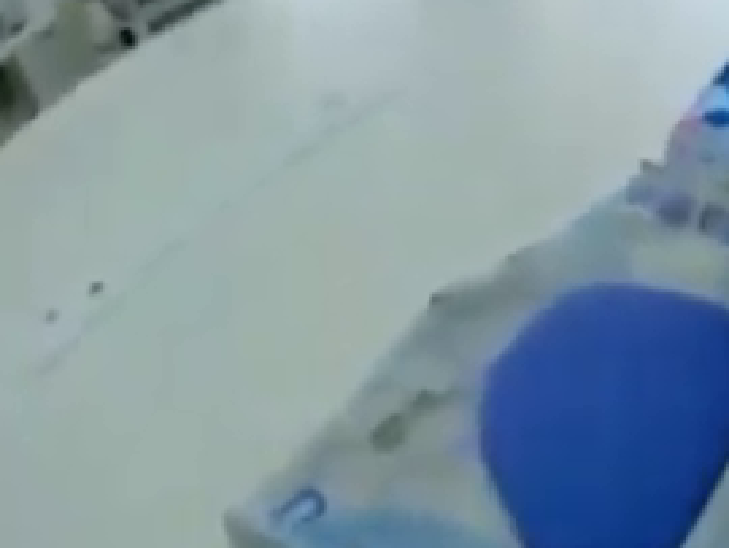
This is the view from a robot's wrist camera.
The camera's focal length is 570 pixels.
Operator: For this image, determine the depth of the spot at pixel x=700, y=160. Answer in millimeters.
Robot: It's about 223 mm away.
Operator: Is the spot at pixel x=128, y=230 less than 450 mm away from where the picture was taken? True or false?
Robot: True
Operator: How far back from the lens is the spot at pixel x=384, y=114 (millimeters)?
Robot: It's roughly 360 mm from the lens.
Operator: The spot at pixel x=600, y=322 is how far from the camera (millimeters)?
Robot: The depth is 180 mm.
Operator: Does the camera see the spot at pixel x=230, y=271 from a shorter distance than the spot at pixel x=506, y=452? True or false?
Robot: False
Operator: Would the spot at pixel x=365, y=147 be more than 800 mm from the camera in this shot? True or false?
Robot: False
Operator: What's the spatial distance between the spot at pixel x=384, y=114 and the spot at pixel x=700, y=160 (millimeters)?
Robot: Around 198 mm.
